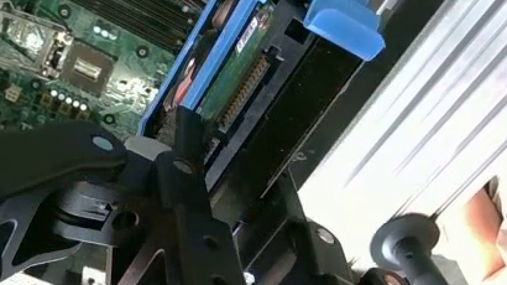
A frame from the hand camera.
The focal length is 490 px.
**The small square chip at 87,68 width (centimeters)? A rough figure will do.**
4

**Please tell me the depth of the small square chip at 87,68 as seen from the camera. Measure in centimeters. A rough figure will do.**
45

